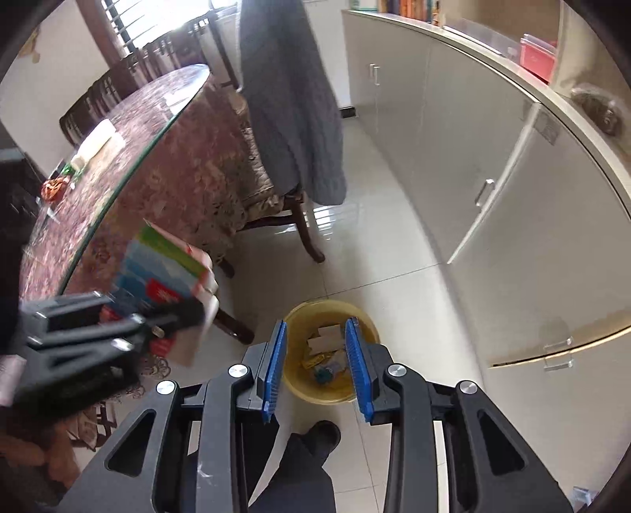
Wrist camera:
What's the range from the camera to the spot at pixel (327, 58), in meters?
1.044 metres
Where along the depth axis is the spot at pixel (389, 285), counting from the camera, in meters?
0.913 metres
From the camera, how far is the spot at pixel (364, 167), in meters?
1.210 metres
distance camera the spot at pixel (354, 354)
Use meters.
0.093 metres
